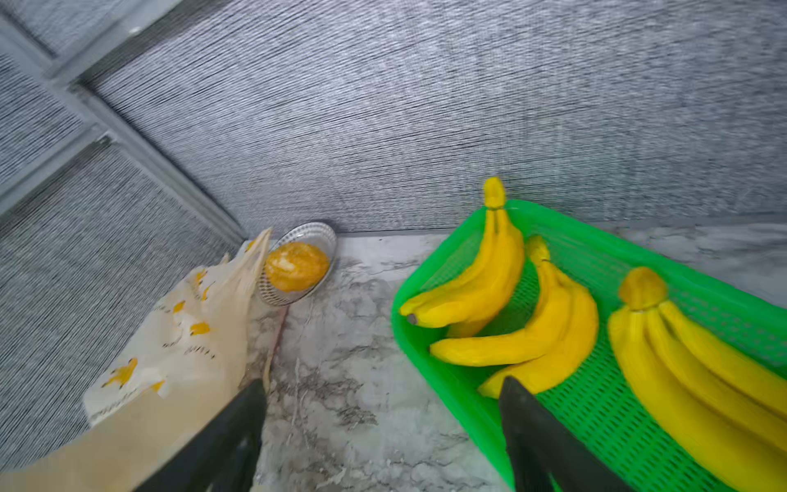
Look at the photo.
Keeping the gripper fixed, which way in the image must the banana located at (x=542, y=373) be moved to line up with it: left or right?
1. left
2. right
Answer: 1.
State whether the gripper appears to the left or right of the green basket located at (x=594, y=404) in the photo.
1. right
2. left
Answer: 2.
